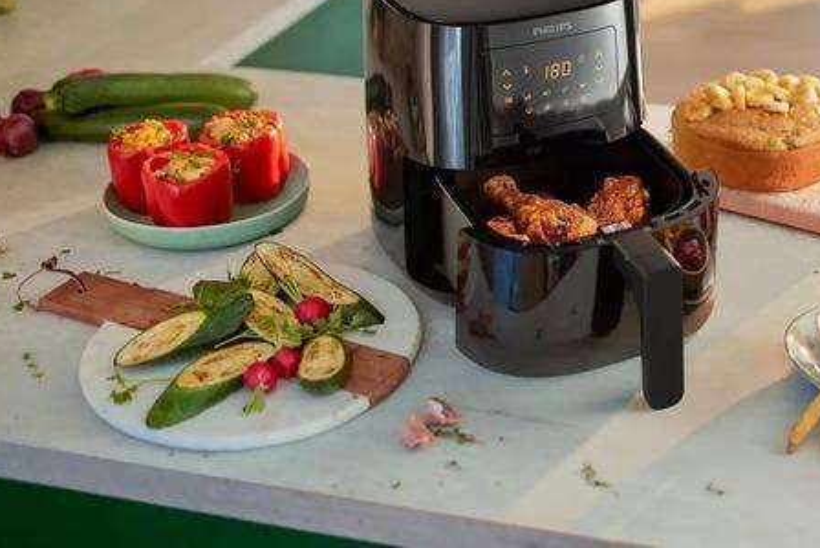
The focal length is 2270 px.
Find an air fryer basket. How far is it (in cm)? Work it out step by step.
Position in the image: (592, 270)
Edges: (456, 317), (716, 211)
Span in pixels = sqrt((716 - 456)**2 + (317 - 211)**2) = 281 px
Physical span ~ 23.1 cm
Distance from the camera = focal length * physical span / span in pixels = 2270 * 23.1 / 281 = 186.6 cm
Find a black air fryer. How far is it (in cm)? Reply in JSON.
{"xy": [540, 129], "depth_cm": 194.7}
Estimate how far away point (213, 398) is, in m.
1.819
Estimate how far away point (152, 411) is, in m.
1.796
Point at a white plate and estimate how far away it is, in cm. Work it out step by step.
Position in the image: (227, 415)
Edges: (96, 411), (418, 345)
Span in pixels = sqrt((418 - 96)**2 + (411 - 345)**2) = 329 px
Physical span ~ 26.3 cm
Distance from the camera = focal length * physical span / span in pixels = 2270 * 26.3 / 329 = 181.5 cm
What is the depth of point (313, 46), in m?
2.945
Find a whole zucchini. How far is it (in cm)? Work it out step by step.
Position in the image: (149, 90)
Edges: (48, 94), (253, 88)
Span in pixels = sqrt((253 - 48)**2 + (94 - 88)**2) = 205 px
Physical span ~ 21.0 cm
Distance from the camera = focal length * physical span / span in pixels = 2270 * 21.0 / 205 = 232.5 cm
